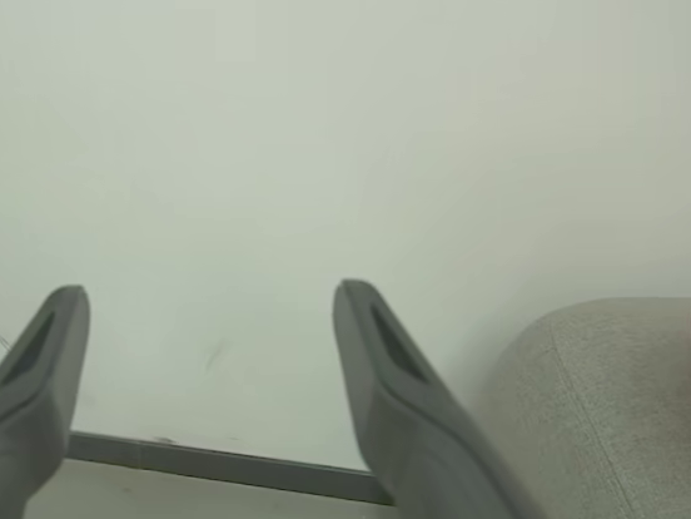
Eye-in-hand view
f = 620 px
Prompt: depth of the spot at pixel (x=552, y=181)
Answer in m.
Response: Around 0.569 m

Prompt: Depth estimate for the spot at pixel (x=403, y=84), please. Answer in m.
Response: Around 0.536 m

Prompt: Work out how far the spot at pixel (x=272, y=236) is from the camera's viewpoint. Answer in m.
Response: Around 0.597 m

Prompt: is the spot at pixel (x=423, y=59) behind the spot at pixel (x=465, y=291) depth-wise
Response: No

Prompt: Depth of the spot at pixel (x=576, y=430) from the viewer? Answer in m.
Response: Around 0.428 m

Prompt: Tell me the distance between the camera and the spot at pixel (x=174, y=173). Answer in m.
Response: Around 0.570 m

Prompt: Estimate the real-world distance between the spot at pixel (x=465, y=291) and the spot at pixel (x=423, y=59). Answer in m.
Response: Around 0.212 m

